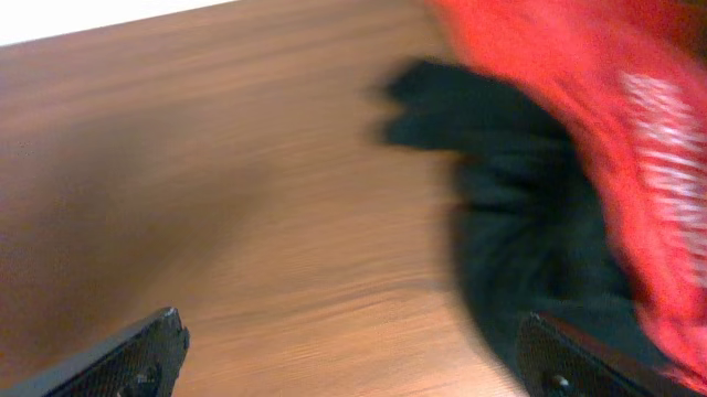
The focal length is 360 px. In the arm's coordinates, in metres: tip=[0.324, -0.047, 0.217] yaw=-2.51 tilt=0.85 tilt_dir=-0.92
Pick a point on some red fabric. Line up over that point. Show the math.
Red fabric: pixel (594, 55)
Where the gripper would land: (357, 348)
Offset right in the picture ≈ 0.265 m
Offset up in the picture ≈ 0.302 m
Picture right, in the arm's axes = (cos(yaw), sin(yaw)) = (cos(-2.51), sin(-2.51)) = (-0.807, -0.590)
Picture up, in the arm's axes = (-sin(yaw), cos(yaw)) = (0.590, -0.807)
Move = offset right × picture right + offset up × picture up = 0.265 × (-0.807, -0.590) + 0.302 × (0.590, -0.807) = (-0.036, -0.400) m
New position = tip + move = (0.324, -0.047) + (-0.036, -0.400) = (0.288, -0.447) m
Length of the move = √((-0.036)² + (-0.400)²) = 0.402 m
Lined up to begin with (within 0.02 m)? 0.402 ≥ 0.02, so no
